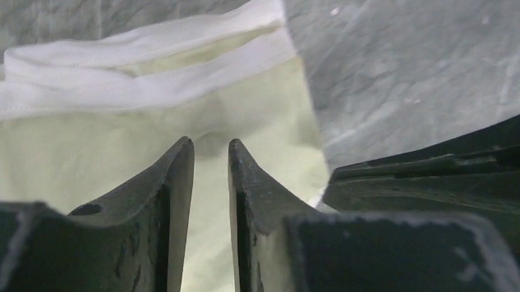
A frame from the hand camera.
Camera-to-cream cloth at column 85, row 105 range? Roughly is fine. Don't use digits.
one hundred fifty-two millimetres
Which way, and how far, should the hand shift sideways to be centered on the cream cloth at column 85, row 105? Roughly is fine. Don't use digits.
fifty-three millimetres left
